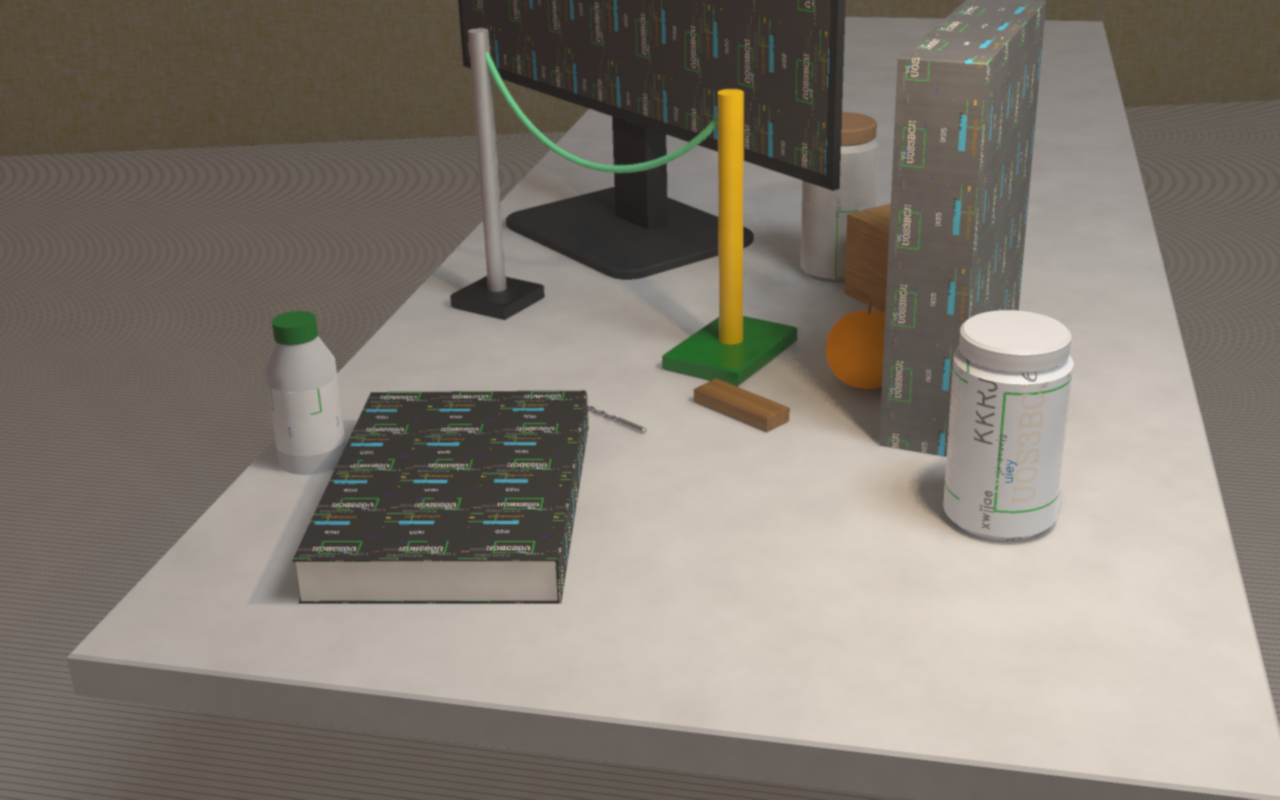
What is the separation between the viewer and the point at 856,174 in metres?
1.310

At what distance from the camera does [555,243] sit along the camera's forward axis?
4.748ft

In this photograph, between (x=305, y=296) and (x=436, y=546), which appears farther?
(x=305, y=296)

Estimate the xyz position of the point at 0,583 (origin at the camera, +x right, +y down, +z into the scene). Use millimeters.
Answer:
(-886, 254, 2080)

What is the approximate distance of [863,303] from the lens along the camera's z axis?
1313mm

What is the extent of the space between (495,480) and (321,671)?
0.611ft

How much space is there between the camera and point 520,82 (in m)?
1.569

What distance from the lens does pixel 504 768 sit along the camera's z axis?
1.697 meters

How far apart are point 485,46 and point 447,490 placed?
0.436 meters

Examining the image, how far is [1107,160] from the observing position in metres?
1.669

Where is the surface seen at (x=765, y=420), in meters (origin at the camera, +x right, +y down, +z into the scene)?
(0.091, 0.015, 1.090)

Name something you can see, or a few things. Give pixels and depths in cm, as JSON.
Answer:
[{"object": "book", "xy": [450, 501], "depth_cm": 95.3}, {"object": "monitor", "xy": [673, 95], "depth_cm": 136.1}]

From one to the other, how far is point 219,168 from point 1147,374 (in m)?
3.112

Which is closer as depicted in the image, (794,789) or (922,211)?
(922,211)

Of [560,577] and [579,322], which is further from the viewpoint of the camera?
[579,322]

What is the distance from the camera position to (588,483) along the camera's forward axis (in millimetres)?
1033

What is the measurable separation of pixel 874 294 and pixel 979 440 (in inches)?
15.45

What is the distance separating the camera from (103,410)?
2.571m
